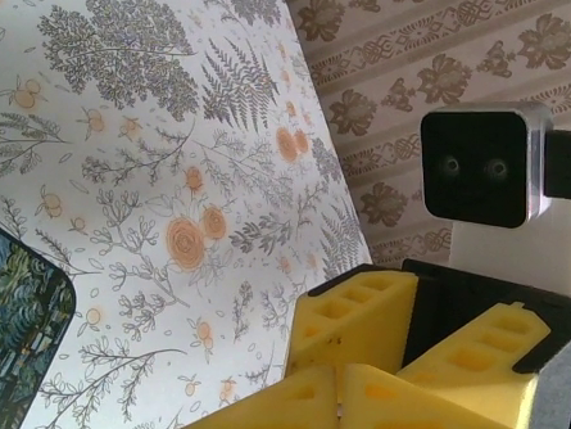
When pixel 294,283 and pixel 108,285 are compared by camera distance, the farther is pixel 294,283.
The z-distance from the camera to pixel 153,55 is 401 millimeters.
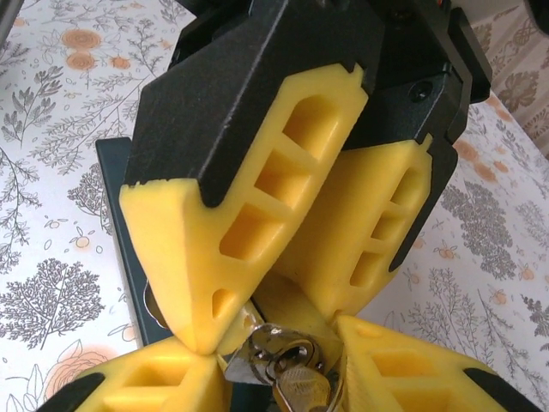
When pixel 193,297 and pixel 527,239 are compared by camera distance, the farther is pixel 527,239.
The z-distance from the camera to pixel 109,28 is 402 millimeters.
